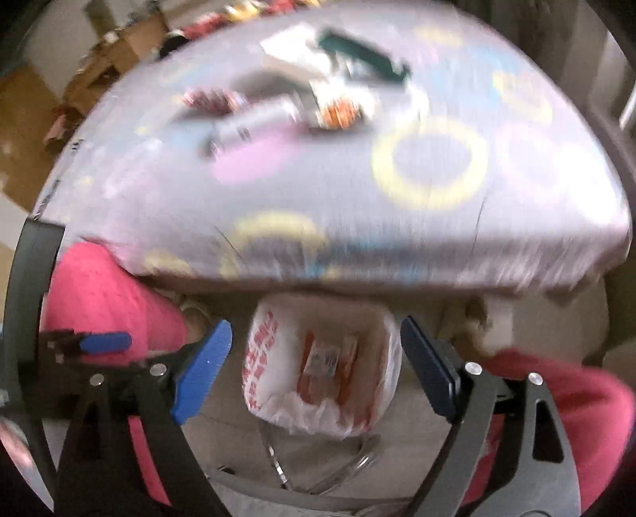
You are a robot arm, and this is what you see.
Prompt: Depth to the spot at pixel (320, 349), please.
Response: It's roughly 506 millimeters from the lens.

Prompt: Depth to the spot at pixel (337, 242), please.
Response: It's roughly 175 millimeters from the lens.

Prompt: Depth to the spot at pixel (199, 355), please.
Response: It's roughly 83 millimeters from the lens.

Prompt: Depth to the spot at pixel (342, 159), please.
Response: It's roughly 192 millimeters from the lens.

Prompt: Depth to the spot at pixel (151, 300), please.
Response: It's roughly 289 millimeters from the lens.

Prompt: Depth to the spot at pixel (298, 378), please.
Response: It's roughly 489 millimeters from the lens.

